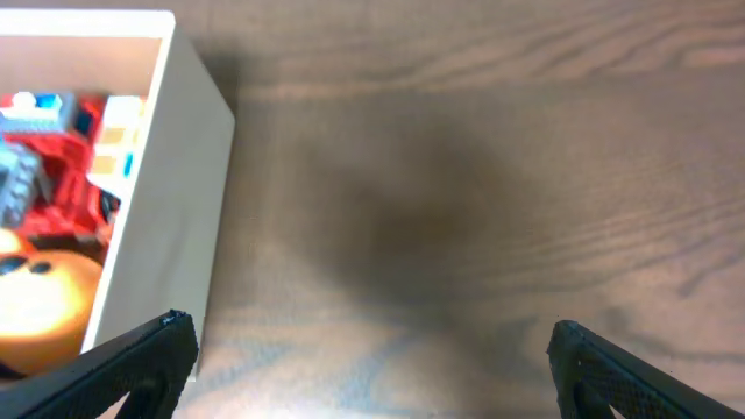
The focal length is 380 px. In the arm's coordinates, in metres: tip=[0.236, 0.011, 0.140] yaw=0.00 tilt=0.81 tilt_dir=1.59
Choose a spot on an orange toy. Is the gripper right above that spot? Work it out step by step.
Orange toy: at (48, 277)
Spot straight below the gripper: (374, 353)
Gap right in the image: about -0.163 m
Gap up in the image: about 0.033 m
Image right, in the arm's axes = (cos(yaw), sin(yaw)) = (cos(0.00), sin(0.00)) = (1.000, 0.000)
Image up, in the arm's axes = (-sin(yaw), cos(yaw)) = (0.000, 1.000)
Move = gap right * image right + gap up * image up = -0.163 * (1.000, 0.000) + 0.033 * (0.000, 1.000) = (-0.163, 0.033) m
New position = tip + move = (0.236, 0.011) + (-0.163, 0.033) = (0.073, 0.044) m
Length of the move = sqrt((-0.163)^2 + 0.033^2) = 0.166 m
Lined up (within 0.02 m)? 0.166 >= 0.02, so no
